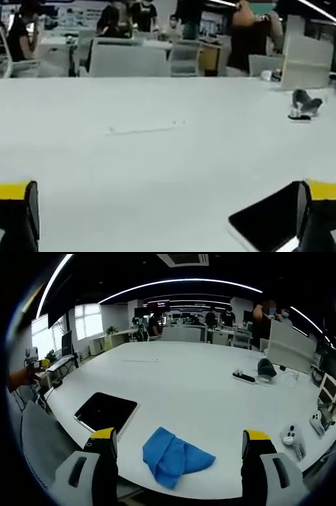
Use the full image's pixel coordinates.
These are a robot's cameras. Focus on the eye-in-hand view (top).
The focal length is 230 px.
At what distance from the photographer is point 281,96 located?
1219mm

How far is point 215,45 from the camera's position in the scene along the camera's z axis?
12.193ft

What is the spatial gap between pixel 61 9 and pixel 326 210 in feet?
18.365

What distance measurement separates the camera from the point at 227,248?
1.030 ft

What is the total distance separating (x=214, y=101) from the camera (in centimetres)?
104.8

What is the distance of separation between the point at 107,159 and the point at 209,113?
1.593 feet

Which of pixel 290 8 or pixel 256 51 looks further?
pixel 290 8

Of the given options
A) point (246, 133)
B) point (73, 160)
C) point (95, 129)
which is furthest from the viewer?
point (246, 133)

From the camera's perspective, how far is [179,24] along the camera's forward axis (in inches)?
151.82

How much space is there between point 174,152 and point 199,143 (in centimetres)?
9.5

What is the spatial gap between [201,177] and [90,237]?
0.890ft

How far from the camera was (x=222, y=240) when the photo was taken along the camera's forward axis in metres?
0.330

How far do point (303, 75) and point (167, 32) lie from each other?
3.053 meters

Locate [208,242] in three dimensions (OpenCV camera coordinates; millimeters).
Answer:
(64, 190, 328)

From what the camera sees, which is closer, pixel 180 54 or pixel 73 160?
pixel 73 160

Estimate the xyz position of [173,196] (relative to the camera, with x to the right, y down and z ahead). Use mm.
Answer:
(11, 138, 430)

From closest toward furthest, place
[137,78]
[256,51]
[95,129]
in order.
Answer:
[95,129] → [137,78] → [256,51]

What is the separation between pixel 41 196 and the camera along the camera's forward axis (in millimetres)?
368

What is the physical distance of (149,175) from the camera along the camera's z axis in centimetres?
48.5

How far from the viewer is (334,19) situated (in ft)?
12.364

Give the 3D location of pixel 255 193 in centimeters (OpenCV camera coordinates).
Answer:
(18.4, 14.9, 44.2)

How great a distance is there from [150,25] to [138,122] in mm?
3682

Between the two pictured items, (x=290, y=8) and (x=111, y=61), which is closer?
(x=111, y=61)
